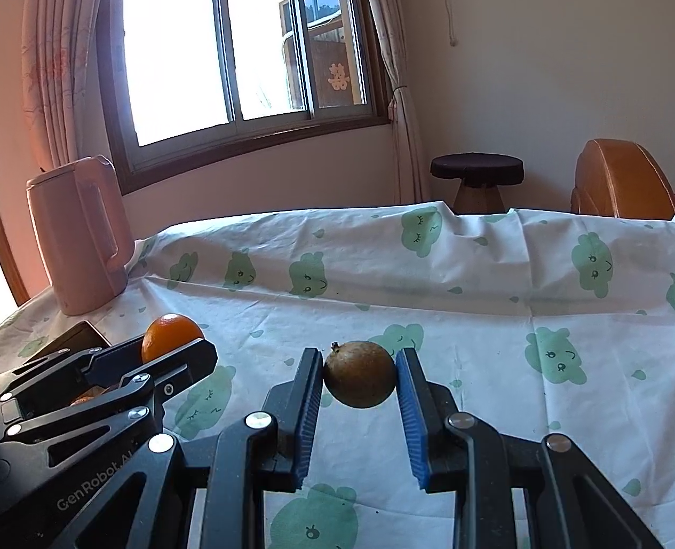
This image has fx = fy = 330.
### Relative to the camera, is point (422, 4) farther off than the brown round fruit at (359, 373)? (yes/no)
Yes

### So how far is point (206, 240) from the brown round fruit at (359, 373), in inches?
14.0

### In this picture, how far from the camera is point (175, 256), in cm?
41.8

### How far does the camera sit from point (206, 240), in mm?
407

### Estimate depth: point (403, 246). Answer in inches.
12.4

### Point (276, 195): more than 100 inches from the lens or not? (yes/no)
No

